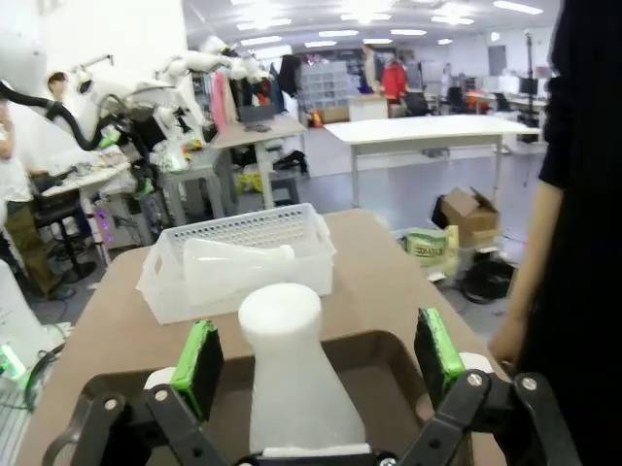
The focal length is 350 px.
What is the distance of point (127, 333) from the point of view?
481 mm

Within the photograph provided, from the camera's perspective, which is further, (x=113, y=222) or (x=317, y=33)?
(x=317, y=33)

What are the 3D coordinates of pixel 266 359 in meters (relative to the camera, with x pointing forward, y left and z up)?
(0.203, 0.027, -0.071)

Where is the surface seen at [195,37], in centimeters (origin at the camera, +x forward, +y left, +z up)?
(464.9, 181.0, 319.2)

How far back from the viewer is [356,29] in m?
5.14

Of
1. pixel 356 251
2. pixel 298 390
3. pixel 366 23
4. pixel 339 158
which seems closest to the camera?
pixel 298 390

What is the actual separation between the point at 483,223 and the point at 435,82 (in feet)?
15.73

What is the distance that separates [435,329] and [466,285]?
1892 millimetres

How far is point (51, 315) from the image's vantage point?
2070 mm

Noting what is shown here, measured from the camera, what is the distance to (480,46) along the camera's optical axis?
17.266 ft

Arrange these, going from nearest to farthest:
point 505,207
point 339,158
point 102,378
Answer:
point 102,378 → point 505,207 → point 339,158

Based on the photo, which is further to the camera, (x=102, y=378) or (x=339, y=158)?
(x=339, y=158)

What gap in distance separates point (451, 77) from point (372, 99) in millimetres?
1747

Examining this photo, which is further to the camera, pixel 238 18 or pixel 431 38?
pixel 431 38

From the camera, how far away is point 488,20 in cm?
493.0

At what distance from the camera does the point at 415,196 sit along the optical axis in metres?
3.25

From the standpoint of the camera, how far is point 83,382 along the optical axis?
38.5 cm

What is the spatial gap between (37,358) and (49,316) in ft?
6.54

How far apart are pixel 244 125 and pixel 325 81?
3.36 m

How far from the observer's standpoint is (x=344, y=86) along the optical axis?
5635mm

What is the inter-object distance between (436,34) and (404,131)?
16.278ft

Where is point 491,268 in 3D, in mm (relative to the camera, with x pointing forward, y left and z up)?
(1899, -1059, -156)

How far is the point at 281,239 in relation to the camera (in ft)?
2.20
